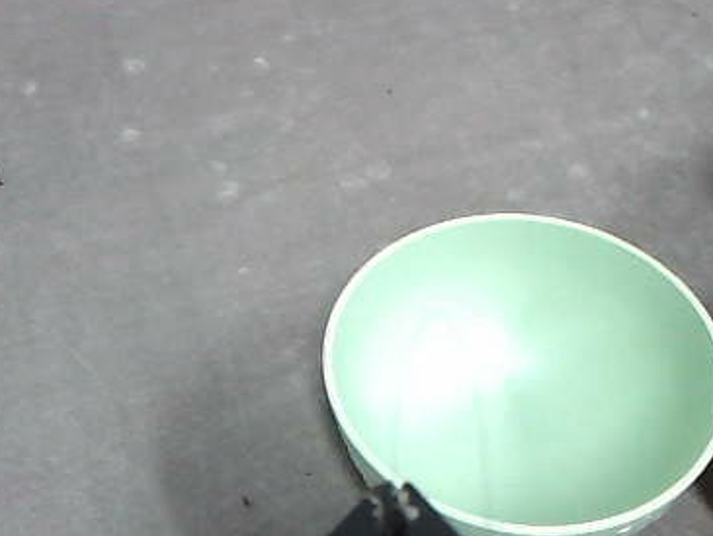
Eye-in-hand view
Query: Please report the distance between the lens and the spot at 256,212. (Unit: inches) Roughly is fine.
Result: 20 in
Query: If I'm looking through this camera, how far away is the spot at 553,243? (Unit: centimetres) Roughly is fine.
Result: 38 cm
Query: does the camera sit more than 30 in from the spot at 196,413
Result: no
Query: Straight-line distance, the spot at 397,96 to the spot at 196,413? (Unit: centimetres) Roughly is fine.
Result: 26 cm
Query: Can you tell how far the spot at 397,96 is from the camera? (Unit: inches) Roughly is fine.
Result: 23 in
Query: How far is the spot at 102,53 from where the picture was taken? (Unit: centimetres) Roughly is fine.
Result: 61 cm
